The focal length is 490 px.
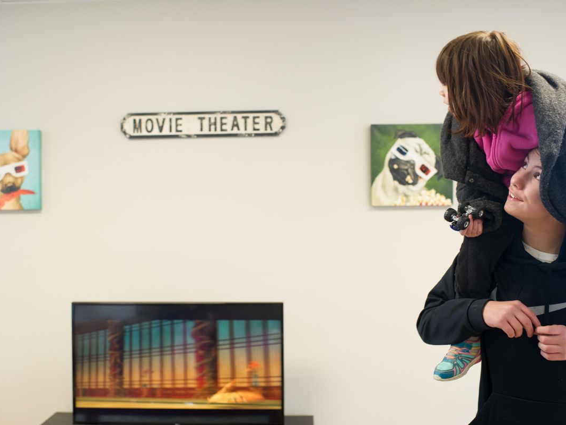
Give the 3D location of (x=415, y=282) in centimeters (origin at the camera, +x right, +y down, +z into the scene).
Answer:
(65, 34, 242)

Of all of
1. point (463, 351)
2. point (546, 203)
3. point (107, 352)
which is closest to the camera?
point (546, 203)

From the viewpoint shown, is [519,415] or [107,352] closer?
[519,415]

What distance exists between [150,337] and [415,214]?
1359 millimetres

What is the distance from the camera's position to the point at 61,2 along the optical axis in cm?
248

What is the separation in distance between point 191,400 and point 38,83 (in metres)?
1.73

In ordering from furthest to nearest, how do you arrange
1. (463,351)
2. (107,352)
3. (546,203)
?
1. (107,352)
2. (463,351)
3. (546,203)

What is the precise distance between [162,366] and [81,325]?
0.40m

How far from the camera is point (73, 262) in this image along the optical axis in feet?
8.18

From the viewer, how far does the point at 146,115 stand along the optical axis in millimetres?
2450

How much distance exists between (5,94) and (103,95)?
1.67ft

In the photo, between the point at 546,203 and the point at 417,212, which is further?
the point at 417,212

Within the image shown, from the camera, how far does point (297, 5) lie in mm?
2416

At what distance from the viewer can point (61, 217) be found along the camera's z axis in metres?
2.49

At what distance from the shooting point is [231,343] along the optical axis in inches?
83.7

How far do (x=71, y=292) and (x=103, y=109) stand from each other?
3.07ft

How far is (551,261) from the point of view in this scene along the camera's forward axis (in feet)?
3.21

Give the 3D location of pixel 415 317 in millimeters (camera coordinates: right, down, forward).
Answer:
(649, 515, 2421)

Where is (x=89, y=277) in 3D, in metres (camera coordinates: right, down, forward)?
(-0.97, 0.32, 2.49)

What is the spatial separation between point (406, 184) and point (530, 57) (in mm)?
858

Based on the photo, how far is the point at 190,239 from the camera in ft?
8.08

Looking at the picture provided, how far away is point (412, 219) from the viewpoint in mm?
2417

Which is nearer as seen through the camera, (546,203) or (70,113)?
(546,203)
